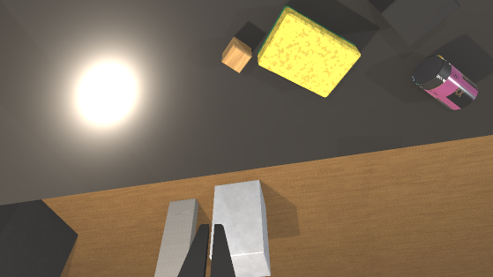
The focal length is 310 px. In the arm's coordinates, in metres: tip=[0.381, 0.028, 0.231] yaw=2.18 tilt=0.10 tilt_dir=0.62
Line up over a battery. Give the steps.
Battery: at (444, 82)
Where the gripper would land: (226, 35)
Offset right in the picture ≈ 0.221 m
Offset up in the picture ≈ -0.027 m
Picture right, in the arm's axes = (cos(yaw), sin(yaw)) = (cos(2.18), sin(2.18)) = (-0.572, 0.820)
Picture up, in the arm's axes = (-sin(yaw), cos(yaw)) = (-0.820, -0.572)
Move = offset right × picture right + offset up × picture up = 0.221 × (-0.572, 0.820) + (-0.027) × (-0.820, -0.572) = (-0.104, 0.197) m
Target = tip + move = (0.381, 0.028) + (-0.104, 0.197) = (0.277, 0.225) m
Length of the move = √((-0.104)² + 0.197²) = 0.223 m
Lined up before moving (within 0.02 m)? 0.223 ≥ 0.02, so no
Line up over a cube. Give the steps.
Cube: at (236, 55)
Where the gripper would land: (226, 35)
Offset right in the picture ≈ 0.011 m
Offset up in the picture ≈ -0.010 m
Picture right, in the arm's axes = (cos(yaw), sin(yaw)) = (cos(2.18), sin(2.18)) = (-0.572, 0.820)
Picture up, in the arm's axes = (-sin(yaw), cos(yaw)) = (-0.820, -0.572)
Move = offset right × picture right + offset up × picture up = 0.011 × (-0.572, 0.820) + (-0.010) × (-0.820, -0.572) = (0.002, 0.015) m
Target = tip + move = (0.381, 0.028) + (0.002, 0.015) = (0.383, 0.043) m
Length of the move = √(0.002² + 0.015²) = 0.015 m
Lined up before moving (within 0.02 m)? 0.015 < 0.02, so yes
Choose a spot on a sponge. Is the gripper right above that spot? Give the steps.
Sponge: at (307, 52)
Where the gripper would land: (226, 35)
Offset right in the picture ≈ 0.079 m
Offset up in the picture ≈ -0.004 m
Picture right, in the arm's axes = (cos(yaw), sin(yaw)) = (cos(2.18), sin(2.18)) = (-0.572, 0.820)
Picture up, in the arm's axes = (-sin(yaw), cos(yaw)) = (-0.820, -0.572)
Move = offset right × picture right + offset up × picture up = 0.079 × (-0.572, 0.820) + (-0.004) × (-0.820, -0.572) = (-0.042, 0.067) m
Target = tip + move = (0.381, 0.028) + (-0.042, 0.067) = (0.339, 0.095) m
Length of the move = √((-0.042)² + 0.067²) = 0.079 m
Lined up (within 0.02 m)? 0.079 ≥ 0.02, so no
